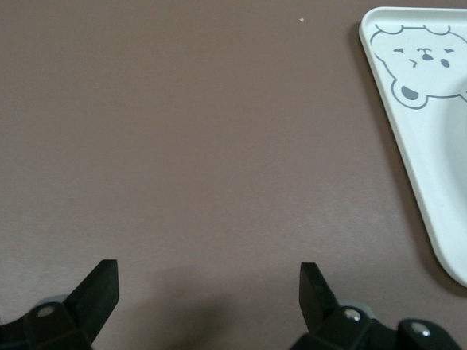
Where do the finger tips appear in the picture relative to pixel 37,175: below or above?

below

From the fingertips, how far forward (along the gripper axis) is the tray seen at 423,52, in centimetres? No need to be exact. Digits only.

16

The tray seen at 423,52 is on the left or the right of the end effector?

right

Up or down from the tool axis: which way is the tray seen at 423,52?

up

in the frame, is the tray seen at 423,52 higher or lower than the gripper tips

higher

